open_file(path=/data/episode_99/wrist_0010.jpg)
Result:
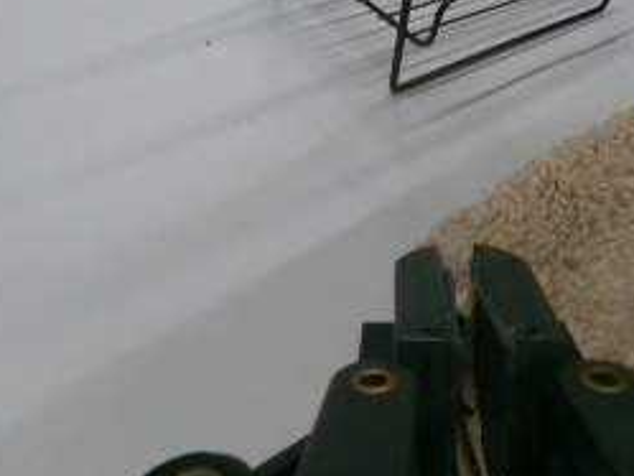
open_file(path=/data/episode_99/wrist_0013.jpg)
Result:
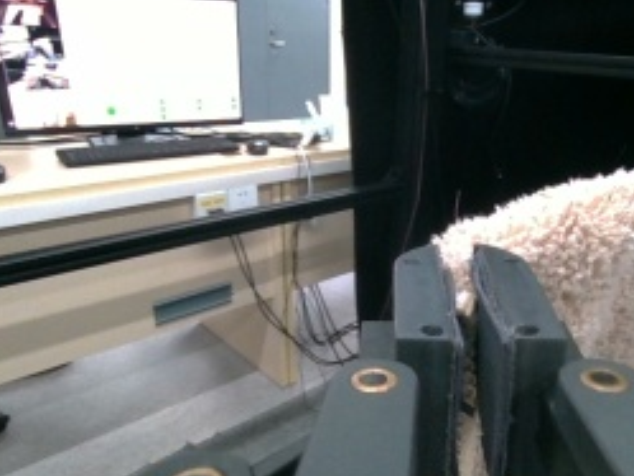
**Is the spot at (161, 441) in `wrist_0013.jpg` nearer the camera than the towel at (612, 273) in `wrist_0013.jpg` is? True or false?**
false

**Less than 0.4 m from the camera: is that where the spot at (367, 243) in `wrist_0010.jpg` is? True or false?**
true

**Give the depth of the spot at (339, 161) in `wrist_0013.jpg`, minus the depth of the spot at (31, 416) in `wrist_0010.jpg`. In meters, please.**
1.427 m

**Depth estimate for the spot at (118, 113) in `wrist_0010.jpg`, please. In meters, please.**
roughly 0.265 m

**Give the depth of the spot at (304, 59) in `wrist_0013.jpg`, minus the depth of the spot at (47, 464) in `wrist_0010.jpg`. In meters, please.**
4.450 m

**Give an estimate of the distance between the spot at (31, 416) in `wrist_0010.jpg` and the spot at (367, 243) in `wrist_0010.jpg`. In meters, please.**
roughly 0.127 m

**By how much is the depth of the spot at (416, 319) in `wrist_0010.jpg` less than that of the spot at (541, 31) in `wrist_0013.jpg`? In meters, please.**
1.076 m

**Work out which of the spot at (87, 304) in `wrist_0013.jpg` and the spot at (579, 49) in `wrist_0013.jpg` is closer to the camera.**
the spot at (579, 49) in `wrist_0013.jpg`

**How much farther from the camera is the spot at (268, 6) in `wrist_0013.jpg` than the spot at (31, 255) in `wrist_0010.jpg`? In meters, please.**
4.113 m

